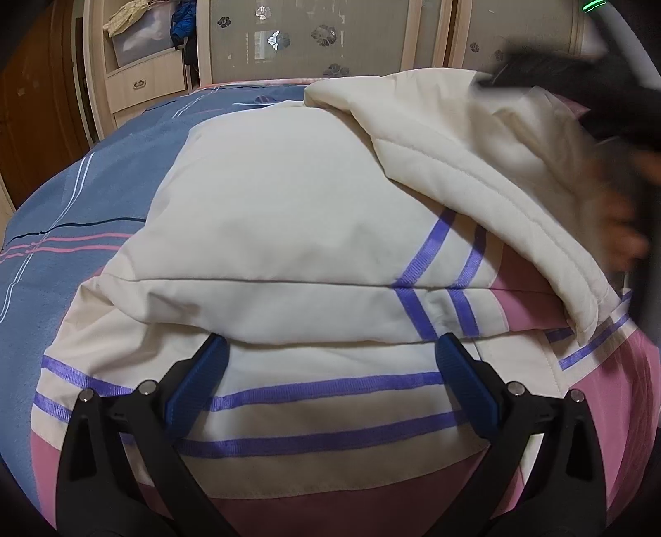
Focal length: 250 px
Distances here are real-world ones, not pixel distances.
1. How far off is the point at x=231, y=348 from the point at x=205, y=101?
567 mm.
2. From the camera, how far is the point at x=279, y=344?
99 mm.
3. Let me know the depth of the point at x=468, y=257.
92 mm.
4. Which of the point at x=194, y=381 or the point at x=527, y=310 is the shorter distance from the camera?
The point at x=194, y=381.
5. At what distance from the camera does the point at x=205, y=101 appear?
431 mm.
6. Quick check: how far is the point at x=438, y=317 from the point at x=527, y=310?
51 mm.
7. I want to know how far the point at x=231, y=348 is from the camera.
101 mm.
